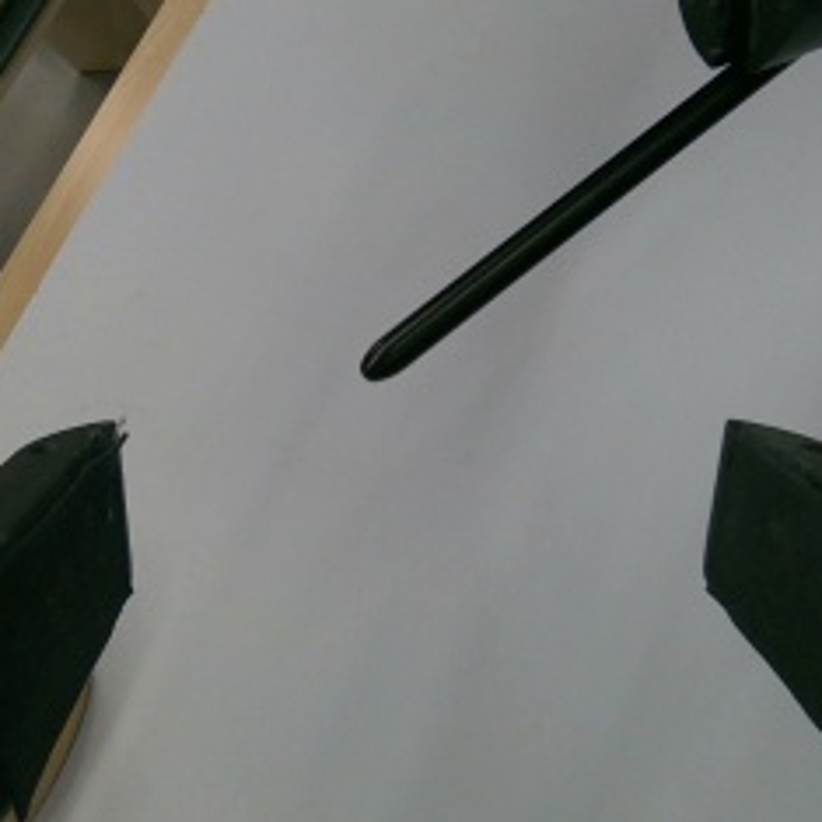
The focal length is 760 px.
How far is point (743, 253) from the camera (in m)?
0.222
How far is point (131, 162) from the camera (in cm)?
43.6
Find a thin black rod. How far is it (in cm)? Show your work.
Position in the image: (732, 85)
Opposite edges: (365, 375), (747, 75)
Apparent size = √((747 - 365)² + (375 - 75)²) = 486 px
Physical size ≈ 7.2 cm
Distance = focal length × physical size / apparent size = 760 × 7.2 / 486 = 11.3 cm
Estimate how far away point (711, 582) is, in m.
0.098
